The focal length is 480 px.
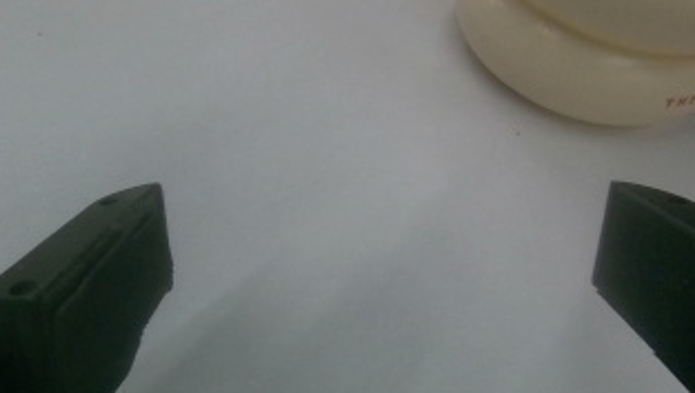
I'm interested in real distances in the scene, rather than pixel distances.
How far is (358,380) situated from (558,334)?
5.6cm

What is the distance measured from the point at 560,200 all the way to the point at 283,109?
9.5 cm

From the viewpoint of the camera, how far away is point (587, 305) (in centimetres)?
13.7

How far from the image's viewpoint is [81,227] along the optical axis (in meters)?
0.075

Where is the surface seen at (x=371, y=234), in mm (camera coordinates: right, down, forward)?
(7, 11, 141)

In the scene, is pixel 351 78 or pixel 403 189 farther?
pixel 351 78

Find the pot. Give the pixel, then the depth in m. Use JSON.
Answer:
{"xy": [618, 29], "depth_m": 0.136}

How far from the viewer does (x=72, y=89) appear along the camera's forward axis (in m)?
0.156

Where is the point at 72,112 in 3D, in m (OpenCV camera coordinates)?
(-0.089, -0.027, 0.151)

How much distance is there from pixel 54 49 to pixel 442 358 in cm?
16.3

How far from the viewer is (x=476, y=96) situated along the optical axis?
0.580 ft

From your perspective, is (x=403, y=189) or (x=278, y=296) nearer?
(x=278, y=296)

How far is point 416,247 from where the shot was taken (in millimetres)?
141

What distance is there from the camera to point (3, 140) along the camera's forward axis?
143 mm

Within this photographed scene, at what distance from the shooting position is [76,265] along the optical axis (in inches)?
2.58

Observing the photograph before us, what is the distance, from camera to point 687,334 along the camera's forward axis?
0.244 ft

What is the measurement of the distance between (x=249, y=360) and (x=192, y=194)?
0.051 metres

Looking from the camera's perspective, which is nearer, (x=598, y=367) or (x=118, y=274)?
(x=118, y=274)
